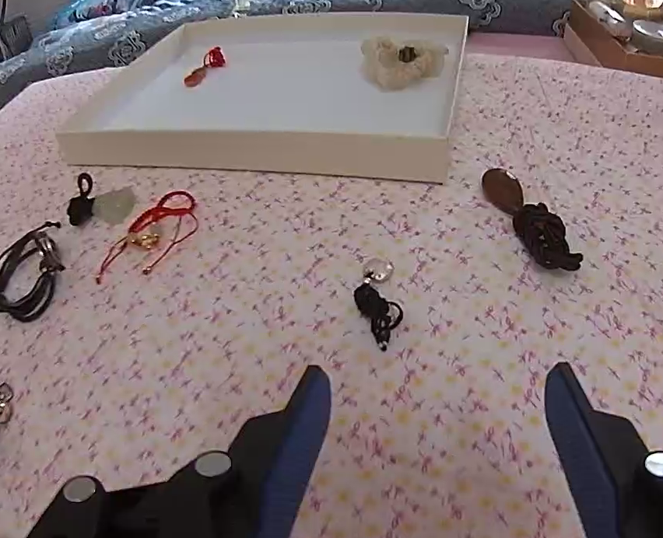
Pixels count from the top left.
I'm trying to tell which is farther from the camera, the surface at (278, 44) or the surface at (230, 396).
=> The surface at (278, 44).
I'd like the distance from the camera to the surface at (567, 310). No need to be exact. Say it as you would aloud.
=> Twenty-one centimetres.
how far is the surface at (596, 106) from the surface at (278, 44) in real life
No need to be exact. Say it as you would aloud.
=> Thirty-three centimetres.
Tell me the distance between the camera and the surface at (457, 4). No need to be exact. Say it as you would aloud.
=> Sixty-five centimetres.
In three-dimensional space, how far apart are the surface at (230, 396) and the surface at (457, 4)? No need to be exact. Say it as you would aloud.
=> Sixty-nine centimetres.
